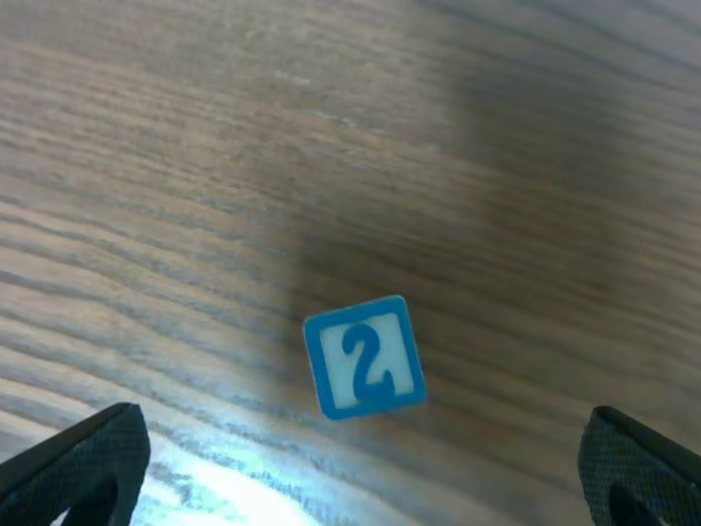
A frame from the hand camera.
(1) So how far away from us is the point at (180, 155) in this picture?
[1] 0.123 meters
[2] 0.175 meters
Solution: 2
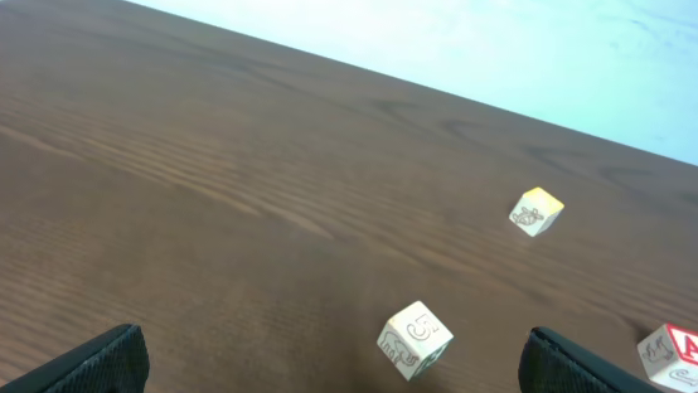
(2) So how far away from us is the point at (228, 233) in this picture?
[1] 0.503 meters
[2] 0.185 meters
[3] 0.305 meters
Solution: 3
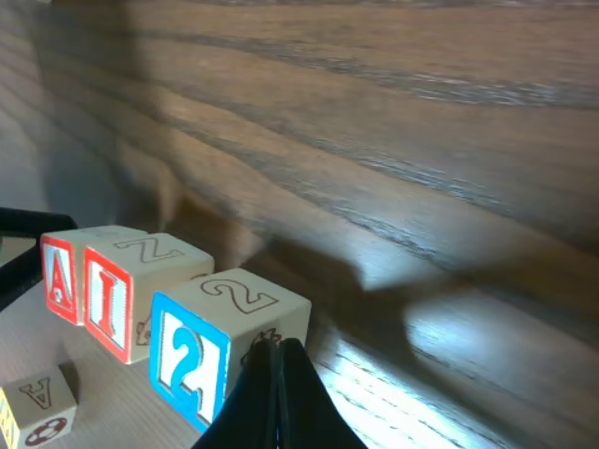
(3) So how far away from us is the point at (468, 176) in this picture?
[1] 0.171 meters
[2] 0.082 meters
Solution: 2
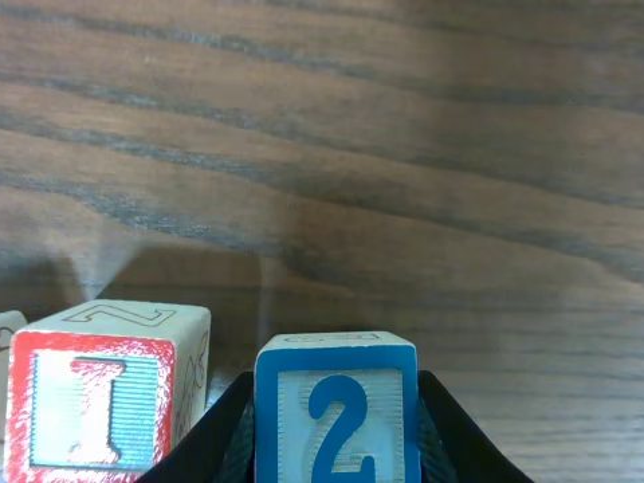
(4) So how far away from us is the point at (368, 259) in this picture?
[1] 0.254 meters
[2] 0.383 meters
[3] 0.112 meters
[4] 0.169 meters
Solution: 3
